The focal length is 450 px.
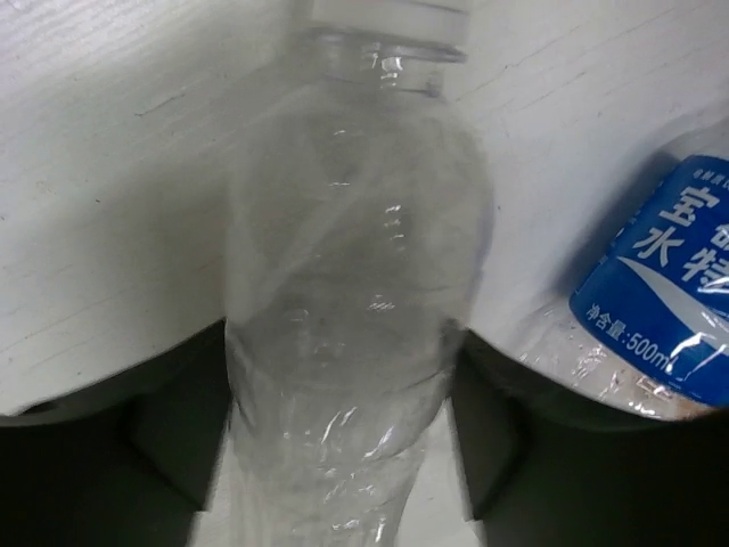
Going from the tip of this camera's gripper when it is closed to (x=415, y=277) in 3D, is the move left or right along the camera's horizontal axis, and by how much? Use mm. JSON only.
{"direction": "right", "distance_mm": 25}

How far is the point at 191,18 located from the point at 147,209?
0.164 feet

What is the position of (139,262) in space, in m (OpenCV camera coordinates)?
(-0.064, -0.004, 0.131)

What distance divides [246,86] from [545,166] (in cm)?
10.1

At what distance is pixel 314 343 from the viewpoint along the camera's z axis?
5.61 inches

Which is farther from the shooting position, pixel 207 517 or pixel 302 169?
pixel 207 517

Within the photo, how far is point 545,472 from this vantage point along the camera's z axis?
0.225 feet

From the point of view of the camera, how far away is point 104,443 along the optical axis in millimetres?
73

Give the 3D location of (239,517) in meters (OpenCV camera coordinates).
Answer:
(-0.054, 0.112, 0.206)

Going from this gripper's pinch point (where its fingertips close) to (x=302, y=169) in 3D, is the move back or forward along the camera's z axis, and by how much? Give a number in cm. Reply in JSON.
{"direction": "back", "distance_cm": 2.5}

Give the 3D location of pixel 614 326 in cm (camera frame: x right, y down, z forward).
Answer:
(8.6, 1.6, 14.7)

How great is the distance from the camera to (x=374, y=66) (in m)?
0.117

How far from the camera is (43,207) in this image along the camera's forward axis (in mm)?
116

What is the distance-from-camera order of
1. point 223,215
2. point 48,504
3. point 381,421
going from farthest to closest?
point 381,421 → point 223,215 → point 48,504

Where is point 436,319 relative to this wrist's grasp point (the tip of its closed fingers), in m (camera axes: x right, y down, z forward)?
(0.034, -0.002, 0.009)

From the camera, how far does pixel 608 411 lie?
0.238 feet

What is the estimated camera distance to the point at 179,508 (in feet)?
0.335

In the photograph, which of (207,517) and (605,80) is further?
(207,517)

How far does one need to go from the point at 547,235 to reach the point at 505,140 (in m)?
0.045

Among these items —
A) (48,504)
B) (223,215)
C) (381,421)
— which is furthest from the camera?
(381,421)

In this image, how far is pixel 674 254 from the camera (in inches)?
5.36

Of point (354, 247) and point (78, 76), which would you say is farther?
point (354, 247)

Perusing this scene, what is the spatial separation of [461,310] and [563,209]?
5.3 cm

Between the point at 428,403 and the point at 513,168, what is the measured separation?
86mm

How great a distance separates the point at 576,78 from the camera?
0.138 meters

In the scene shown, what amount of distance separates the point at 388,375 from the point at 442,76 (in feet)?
0.304

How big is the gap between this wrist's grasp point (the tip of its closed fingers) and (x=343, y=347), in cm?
0.8
